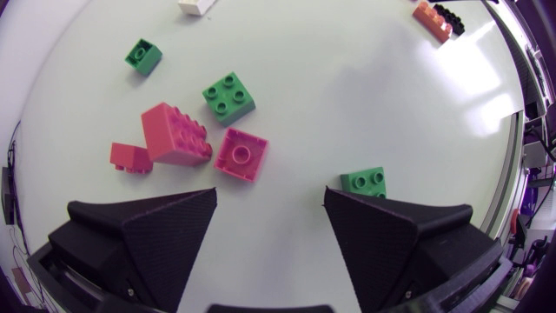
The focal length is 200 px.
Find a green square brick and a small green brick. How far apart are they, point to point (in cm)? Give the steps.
Green square brick: pixel (143, 56), depth ≈ 16.3 cm
Small green brick: pixel (230, 103), depth ≈ 14.8 cm
Gap across the image ≈ 11.8 cm
Depth gap = 16.3 - 14.8 = 1.5 cm
Distance = √(gap across the image² + depth gap²) = √(11.8² + 1.5²) = 11.9 cm
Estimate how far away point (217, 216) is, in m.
0.153
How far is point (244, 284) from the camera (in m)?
0.141
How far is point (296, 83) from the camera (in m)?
0.167
